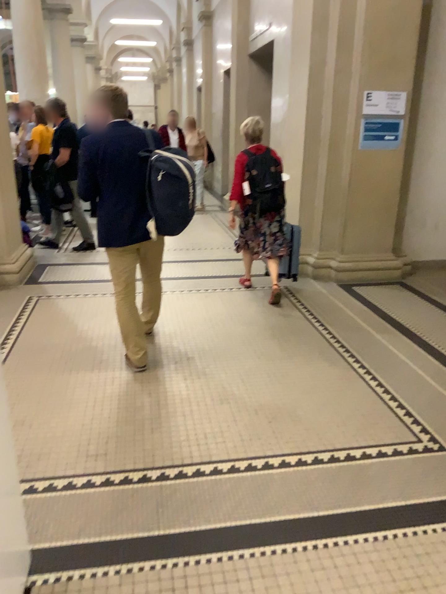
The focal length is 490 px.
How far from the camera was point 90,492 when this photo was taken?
2.12m

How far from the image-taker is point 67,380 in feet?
9.94

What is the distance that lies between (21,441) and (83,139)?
5.53 ft

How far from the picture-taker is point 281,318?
410 centimetres

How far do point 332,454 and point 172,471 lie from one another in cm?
77

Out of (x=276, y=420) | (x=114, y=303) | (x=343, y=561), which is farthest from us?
(x=114, y=303)

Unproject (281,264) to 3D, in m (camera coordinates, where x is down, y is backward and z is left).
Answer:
(-0.28, -4.48, -0.52)

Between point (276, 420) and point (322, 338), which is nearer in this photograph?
point (276, 420)

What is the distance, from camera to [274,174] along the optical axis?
4.18 m

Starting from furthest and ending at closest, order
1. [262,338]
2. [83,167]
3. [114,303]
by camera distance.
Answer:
[114,303] → [262,338] → [83,167]

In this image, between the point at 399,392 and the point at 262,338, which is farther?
the point at 262,338

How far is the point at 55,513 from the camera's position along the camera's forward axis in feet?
6.57

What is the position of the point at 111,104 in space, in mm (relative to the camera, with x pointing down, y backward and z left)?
(-1116, -2891, 657)

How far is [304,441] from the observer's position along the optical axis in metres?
2.47

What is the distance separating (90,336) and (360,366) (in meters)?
1.94

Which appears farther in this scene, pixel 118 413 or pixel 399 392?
pixel 399 392

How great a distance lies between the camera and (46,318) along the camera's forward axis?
4020 mm

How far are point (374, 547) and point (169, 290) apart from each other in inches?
128

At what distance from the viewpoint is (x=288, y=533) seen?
6.25ft

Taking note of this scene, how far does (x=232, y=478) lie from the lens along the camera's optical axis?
222 centimetres

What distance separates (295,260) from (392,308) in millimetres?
999

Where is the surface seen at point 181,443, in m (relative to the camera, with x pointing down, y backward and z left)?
(0.73, -2.45, 0.21)

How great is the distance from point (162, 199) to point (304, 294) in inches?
87.9
